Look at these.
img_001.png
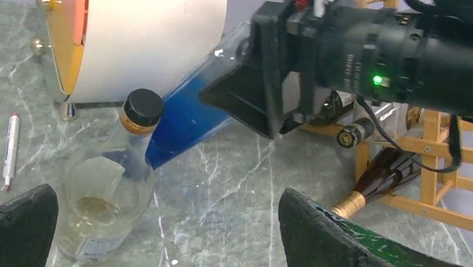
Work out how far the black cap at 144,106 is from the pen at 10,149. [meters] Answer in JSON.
{"estimate_m": 0.285}
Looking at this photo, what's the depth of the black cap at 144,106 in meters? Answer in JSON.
{"estimate_m": 0.270}
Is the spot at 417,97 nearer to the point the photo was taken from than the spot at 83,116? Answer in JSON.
{"estimate": true}
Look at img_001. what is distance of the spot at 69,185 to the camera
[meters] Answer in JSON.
{"estimate_m": 0.338}
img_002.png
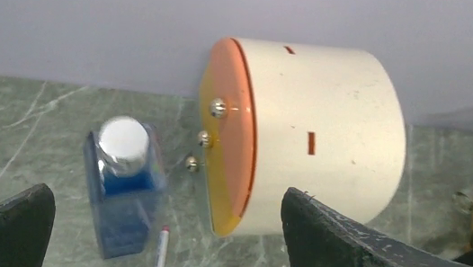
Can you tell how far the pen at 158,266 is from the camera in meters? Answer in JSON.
{"estimate_m": 0.512}
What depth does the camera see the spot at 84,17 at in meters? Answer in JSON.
{"estimate_m": 0.514}
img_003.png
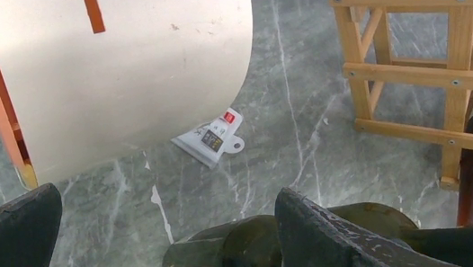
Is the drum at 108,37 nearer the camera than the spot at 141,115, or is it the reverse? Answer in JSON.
{"estimate": "drum at 108,37"}
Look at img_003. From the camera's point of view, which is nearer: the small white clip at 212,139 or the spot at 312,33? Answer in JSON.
{"estimate": "small white clip at 212,139"}
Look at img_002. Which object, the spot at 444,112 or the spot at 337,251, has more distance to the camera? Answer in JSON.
{"estimate": "spot at 444,112"}
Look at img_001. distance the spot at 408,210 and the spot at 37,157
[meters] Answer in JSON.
{"estimate_m": 0.570}
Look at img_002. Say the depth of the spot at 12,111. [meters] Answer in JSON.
{"estimate_m": 0.564}
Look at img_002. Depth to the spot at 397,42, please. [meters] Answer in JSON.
{"estimate_m": 0.597}
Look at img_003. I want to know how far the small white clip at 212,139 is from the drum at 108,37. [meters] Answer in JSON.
{"estimate_m": 0.269}
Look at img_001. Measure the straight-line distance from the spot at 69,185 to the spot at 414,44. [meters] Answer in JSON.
{"estimate_m": 0.290}
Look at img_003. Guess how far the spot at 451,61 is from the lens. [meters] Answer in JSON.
{"estimate_m": 0.429}
